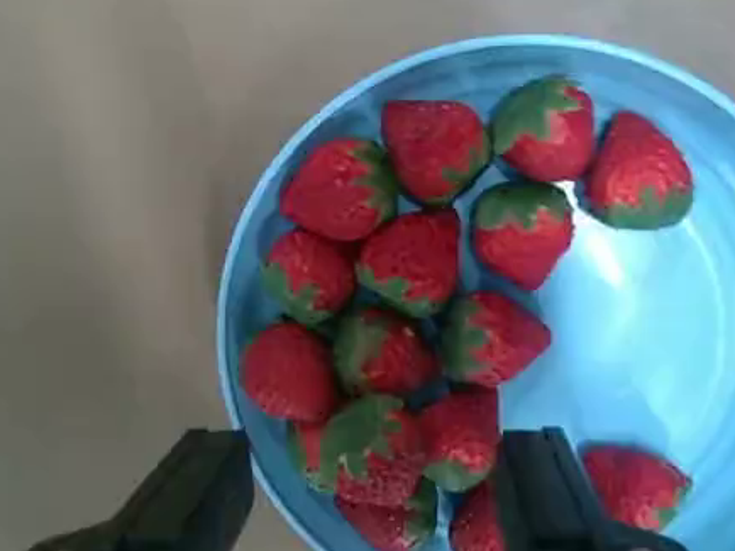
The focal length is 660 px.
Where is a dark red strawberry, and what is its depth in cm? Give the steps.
Position in the image: (639, 177)
Endpoints: (640, 116), (640, 228)
Size in the image = 228 - 116 = 112 px
Actual size ≈ 3.4 cm
Depth = focal length · actual size / size in the image = 660 · 3.4 / 112 = 20.0 cm
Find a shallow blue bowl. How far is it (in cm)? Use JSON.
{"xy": [703, 346], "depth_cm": 21.9}
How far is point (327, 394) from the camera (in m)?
0.21
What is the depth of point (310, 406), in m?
0.21
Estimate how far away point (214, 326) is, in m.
0.24
